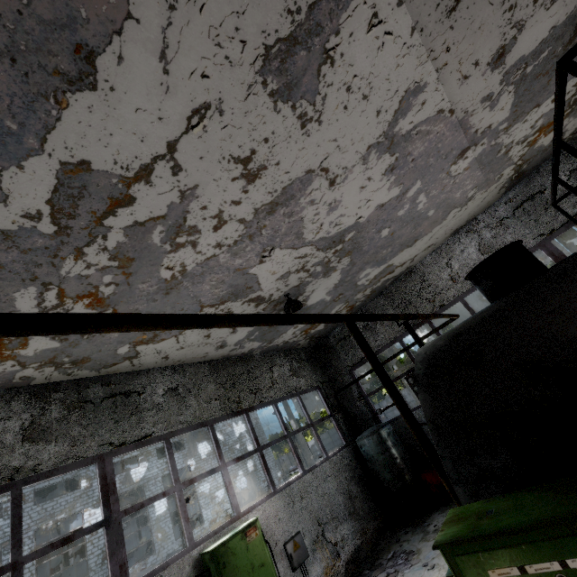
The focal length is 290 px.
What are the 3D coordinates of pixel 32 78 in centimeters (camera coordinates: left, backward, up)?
(226, -255, 185)

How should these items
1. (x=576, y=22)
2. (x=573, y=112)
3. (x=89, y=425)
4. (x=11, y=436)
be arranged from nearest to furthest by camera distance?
1. (x=576, y=22)
2. (x=11, y=436)
3. (x=89, y=425)
4. (x=573, y=112)

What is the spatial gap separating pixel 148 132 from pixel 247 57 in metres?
1.38

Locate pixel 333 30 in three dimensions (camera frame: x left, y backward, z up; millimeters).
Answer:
(-508, -3283, 2939)

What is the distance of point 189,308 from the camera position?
6574 mm

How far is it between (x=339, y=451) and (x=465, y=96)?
36.1 feet

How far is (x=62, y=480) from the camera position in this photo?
74.5 feet

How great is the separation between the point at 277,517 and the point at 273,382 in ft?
13.1

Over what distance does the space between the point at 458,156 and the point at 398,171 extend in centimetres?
170

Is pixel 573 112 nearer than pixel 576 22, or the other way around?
pixel 576 22

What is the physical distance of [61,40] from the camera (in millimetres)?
2439

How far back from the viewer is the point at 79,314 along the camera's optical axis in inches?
68.2

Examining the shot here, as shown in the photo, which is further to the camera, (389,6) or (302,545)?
(302,545)

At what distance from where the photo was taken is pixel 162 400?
778cm

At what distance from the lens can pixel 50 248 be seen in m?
3.91

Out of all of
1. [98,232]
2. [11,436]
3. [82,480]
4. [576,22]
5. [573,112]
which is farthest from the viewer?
[82,480]

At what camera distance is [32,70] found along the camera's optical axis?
2510mm

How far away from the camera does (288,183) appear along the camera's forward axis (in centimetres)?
485

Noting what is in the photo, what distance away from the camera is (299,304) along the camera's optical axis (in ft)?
26.8

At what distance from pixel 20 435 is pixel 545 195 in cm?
1437

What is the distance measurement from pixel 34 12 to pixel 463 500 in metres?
5.19

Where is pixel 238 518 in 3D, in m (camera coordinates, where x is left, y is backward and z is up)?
(1.24, -7.16, -5.72)
